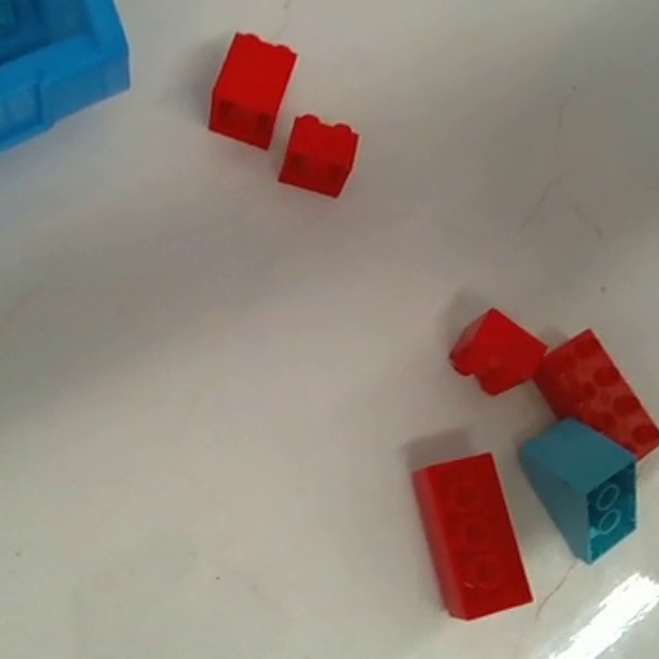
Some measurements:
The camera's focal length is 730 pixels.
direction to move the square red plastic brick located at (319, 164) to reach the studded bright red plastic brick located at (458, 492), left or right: right
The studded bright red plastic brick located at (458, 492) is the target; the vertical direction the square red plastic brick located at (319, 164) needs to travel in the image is down.
